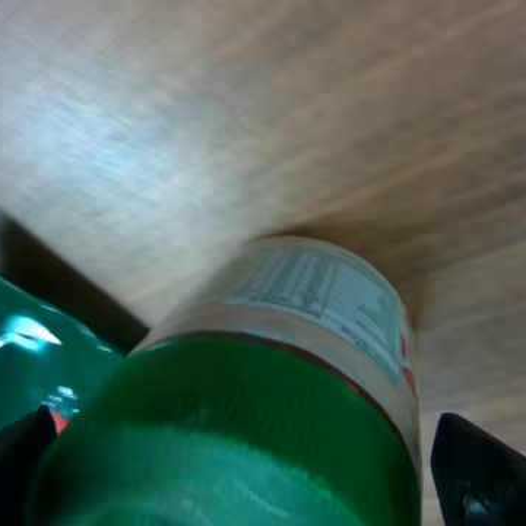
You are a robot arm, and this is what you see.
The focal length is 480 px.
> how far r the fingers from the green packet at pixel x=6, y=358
Distance is 4.7 inches.
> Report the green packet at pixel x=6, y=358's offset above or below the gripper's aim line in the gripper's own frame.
Move 1.3 inches down.
